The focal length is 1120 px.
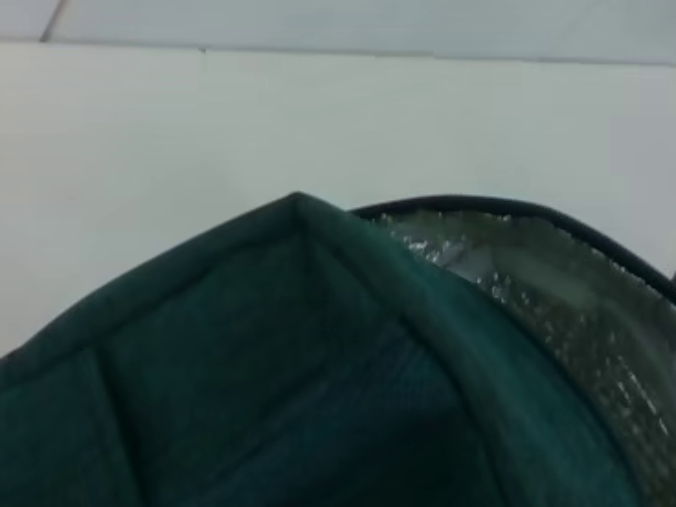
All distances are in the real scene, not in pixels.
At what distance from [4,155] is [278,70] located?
0.19 m

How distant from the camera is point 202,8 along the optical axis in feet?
1.78

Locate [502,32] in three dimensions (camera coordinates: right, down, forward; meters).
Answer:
(0.104, -0.140, 0.716)

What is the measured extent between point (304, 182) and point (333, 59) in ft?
0.36

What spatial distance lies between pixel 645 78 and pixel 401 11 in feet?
1.03

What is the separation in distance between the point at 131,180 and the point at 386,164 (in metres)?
0.17

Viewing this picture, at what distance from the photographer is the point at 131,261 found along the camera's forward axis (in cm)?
46.0

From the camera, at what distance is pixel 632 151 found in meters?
0.79

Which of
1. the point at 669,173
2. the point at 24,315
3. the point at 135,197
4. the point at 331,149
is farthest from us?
the point at 669,173

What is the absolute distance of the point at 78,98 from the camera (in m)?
0.50

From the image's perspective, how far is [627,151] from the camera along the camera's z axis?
78.1cm

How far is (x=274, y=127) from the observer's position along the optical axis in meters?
0.57

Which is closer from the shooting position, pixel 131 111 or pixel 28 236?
pixel 28 236

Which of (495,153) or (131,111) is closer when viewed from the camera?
(131,111)

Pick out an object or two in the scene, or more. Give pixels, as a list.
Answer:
- bag (281, 504)

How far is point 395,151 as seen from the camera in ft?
2.04

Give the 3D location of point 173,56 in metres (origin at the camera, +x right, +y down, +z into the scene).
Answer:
(-0.082, -0.099, 0.557)

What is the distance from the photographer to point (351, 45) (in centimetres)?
63.8
